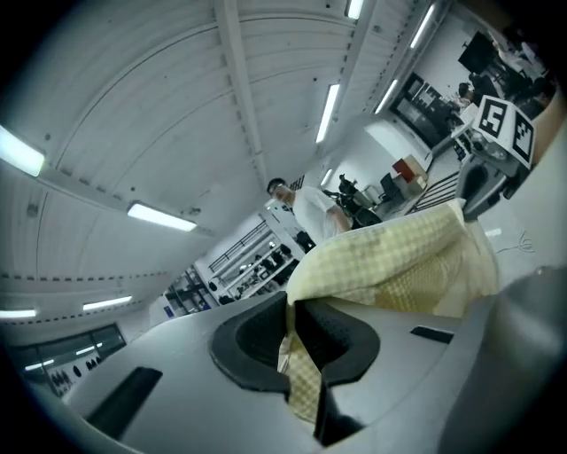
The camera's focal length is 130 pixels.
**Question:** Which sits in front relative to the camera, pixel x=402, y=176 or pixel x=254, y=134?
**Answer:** pixel x=254, y=134

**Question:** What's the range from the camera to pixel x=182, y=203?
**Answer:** 1.89 m

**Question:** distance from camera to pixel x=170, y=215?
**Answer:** 1.45 m

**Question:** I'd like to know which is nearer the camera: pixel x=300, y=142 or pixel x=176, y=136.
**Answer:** pixel x=176, y=136

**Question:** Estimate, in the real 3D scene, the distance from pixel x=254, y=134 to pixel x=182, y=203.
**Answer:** 1.61 m

